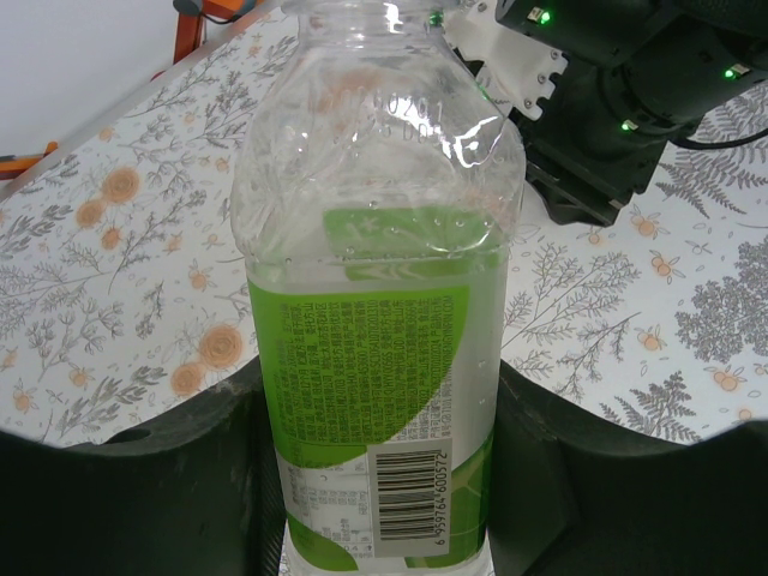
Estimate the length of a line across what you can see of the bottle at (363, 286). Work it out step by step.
Real size ~ 4.7 cm
Edges: (249, 286), (505, 286)
Size in pixels = 505 - 249 = 256 px
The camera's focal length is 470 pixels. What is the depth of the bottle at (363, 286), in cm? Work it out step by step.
Depth = focal length * real size / size in pixels = 470 * 4.7 / 256 = 8.6 cm
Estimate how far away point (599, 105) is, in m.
0.262
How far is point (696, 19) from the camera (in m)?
0.195
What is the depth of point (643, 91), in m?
0.233
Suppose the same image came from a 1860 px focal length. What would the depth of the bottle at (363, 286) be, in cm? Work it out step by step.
Depth = focal length * real size / size in pixels = 1860 * 4.7 / 256 = 34.1 cm
